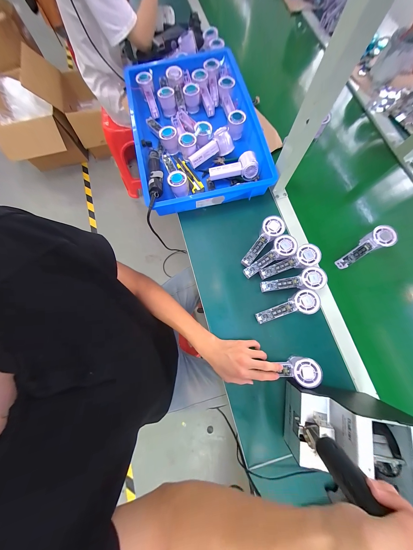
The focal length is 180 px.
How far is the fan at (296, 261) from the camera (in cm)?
45.4
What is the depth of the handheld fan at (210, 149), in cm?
54.6
